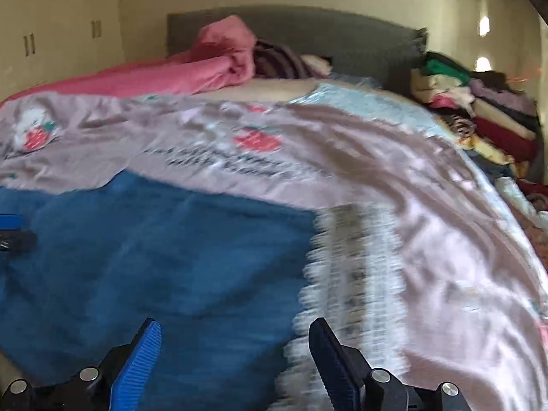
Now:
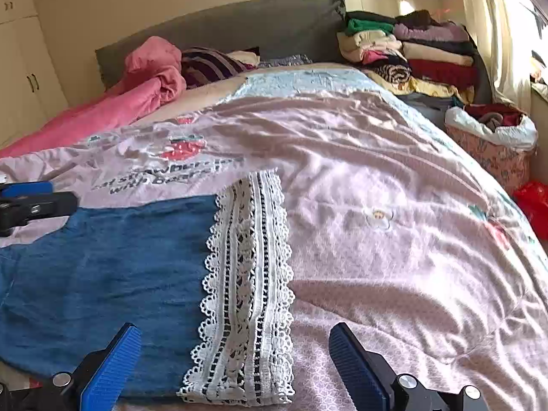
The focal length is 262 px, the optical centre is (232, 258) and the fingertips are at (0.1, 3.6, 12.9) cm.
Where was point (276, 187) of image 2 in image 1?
[389, 228]
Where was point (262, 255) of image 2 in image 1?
[379, 307]
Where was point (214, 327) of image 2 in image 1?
[297, 380]
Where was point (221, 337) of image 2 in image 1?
[307, 397]
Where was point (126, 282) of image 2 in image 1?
[184, 293]
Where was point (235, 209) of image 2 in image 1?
[341, 239]
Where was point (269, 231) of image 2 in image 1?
[385, 280]
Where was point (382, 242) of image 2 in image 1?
[469, 324]
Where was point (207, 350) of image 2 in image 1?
out of view
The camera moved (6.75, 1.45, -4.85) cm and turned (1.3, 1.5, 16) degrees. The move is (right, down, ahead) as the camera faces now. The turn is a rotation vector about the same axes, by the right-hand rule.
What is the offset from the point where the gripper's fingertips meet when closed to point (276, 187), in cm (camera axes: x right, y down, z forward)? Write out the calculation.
In image 1: (389, 228)
Lens distortion: too large to triangulate
Depth by eye ≈ 22.7 cm
Right of the camera ≈ 4.0 cm
Down from the camera ≈ -6.4 cm
From the fingertips = (right, down, depth) − fingertips = (4.0, -6.4, 22.7) − (0.1, 3.6, 12.9) = (3.9, -10.0, 9.8) cm
Between the fingers? no
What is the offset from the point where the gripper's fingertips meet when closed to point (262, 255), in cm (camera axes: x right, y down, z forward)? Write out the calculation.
In image 1: (379, 307)
Lens distortion: too large to triangulate
Depth by eye ≈ 18.9 cm
Right of the camera = (x − centre x) × depth ÷ focal length = (262 − 232) × 18.9 ÷ 262 = 2.2 cm
Down from the camera = (y − centre y) × depth ÷ focal length = (255 − 258) × 18.9 ÷ 262 = -0.2 cm
From the fingertips = (right, down, depth) − fingertips = (2.2, -0.2, 18.9) − (0.1, 3.6, 12.9) = (2.1, -3.8, 6.0) cm
Between the fingers? no
